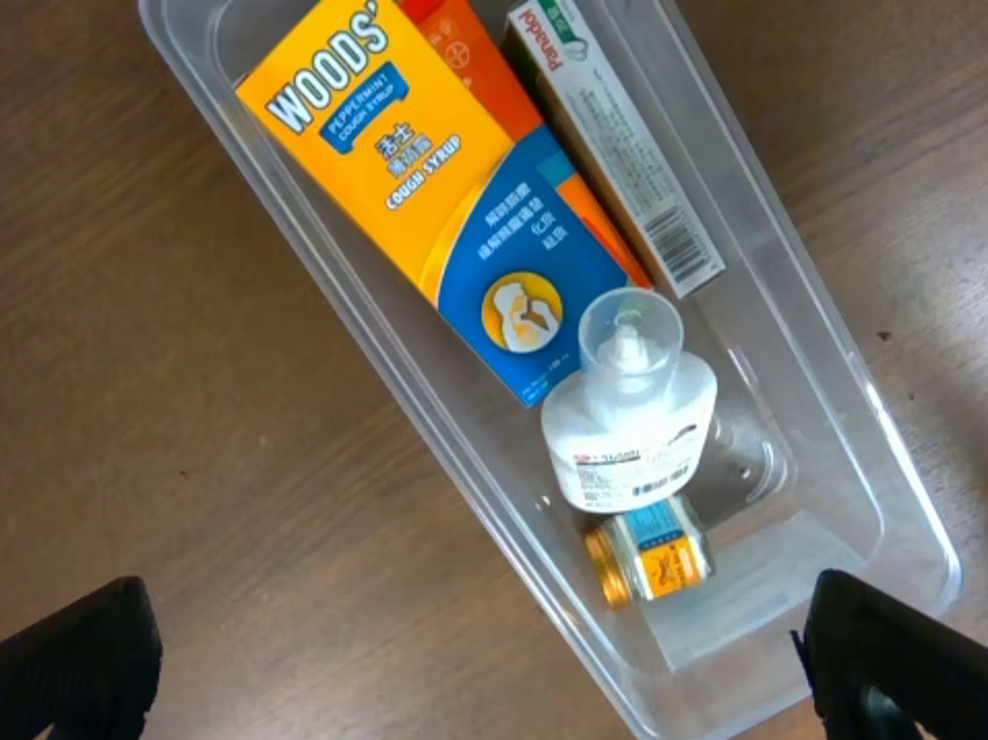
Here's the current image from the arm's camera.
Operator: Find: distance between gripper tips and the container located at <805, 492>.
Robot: 10.9 inches
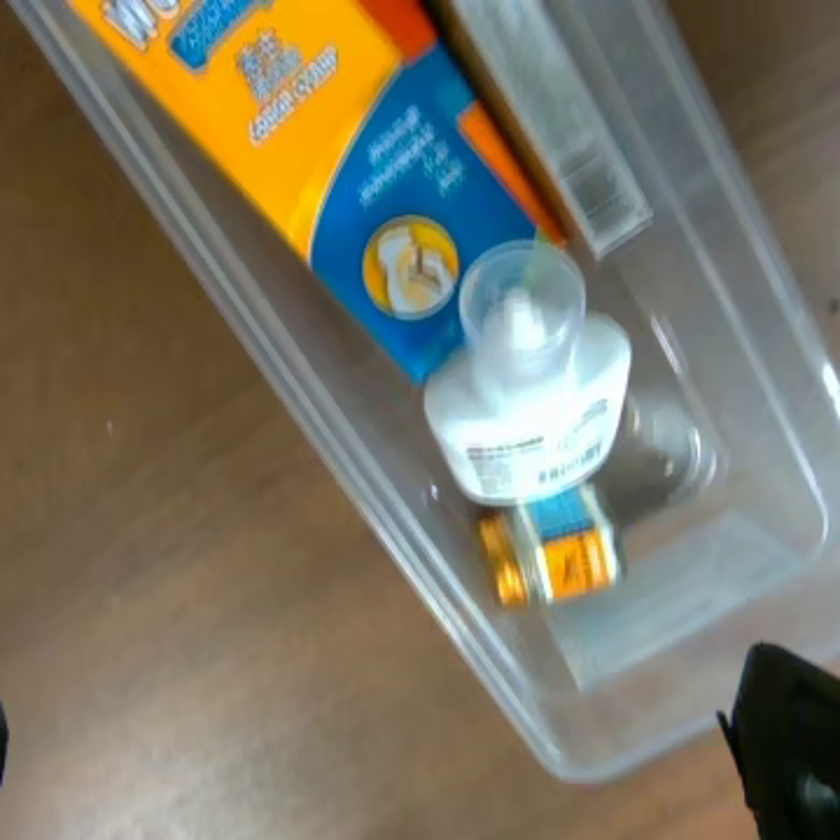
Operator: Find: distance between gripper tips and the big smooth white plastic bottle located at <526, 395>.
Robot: 5.0 inches
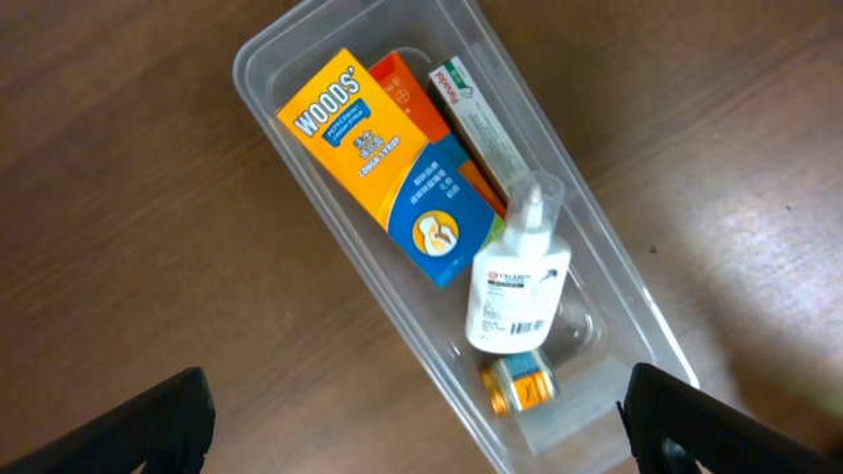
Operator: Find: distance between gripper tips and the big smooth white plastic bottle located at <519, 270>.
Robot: 7.3 inches
